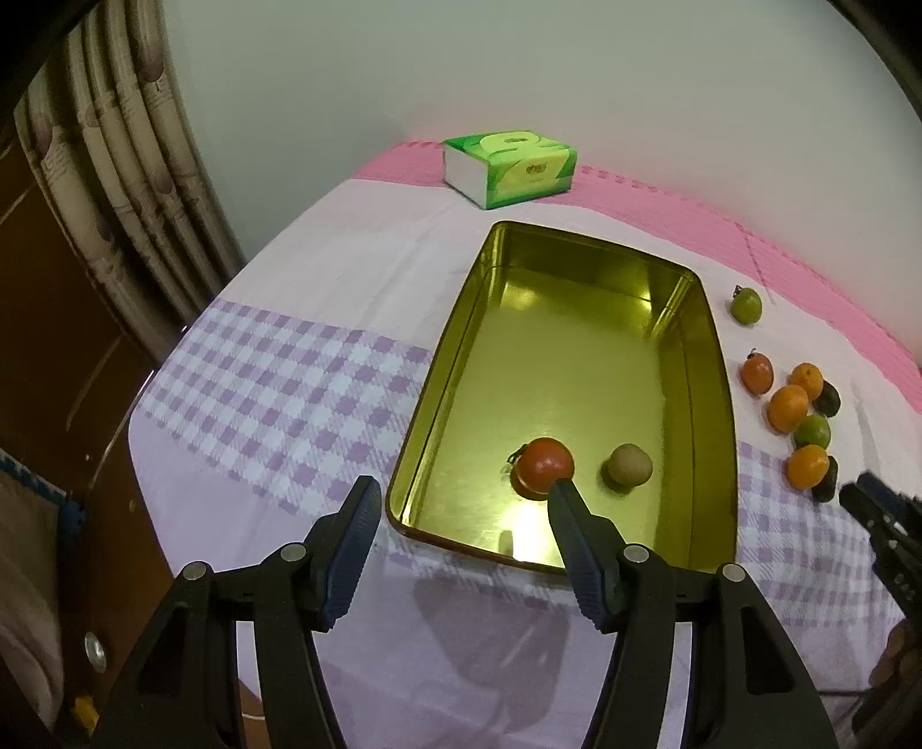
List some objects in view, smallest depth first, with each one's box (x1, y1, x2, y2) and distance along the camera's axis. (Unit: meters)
- red tomato: [511, 437, 575, 498], 0.173 m
- orange fruit: [740, 349, 774, 396], 0.211 m
- gold metal tray: [386, 222, 736, 572], 0.244 m
- green tomato: [731, 286, 762, 325], 0.250 m
- green tissue pack: [442, 131, 577, 209], 0.307 m

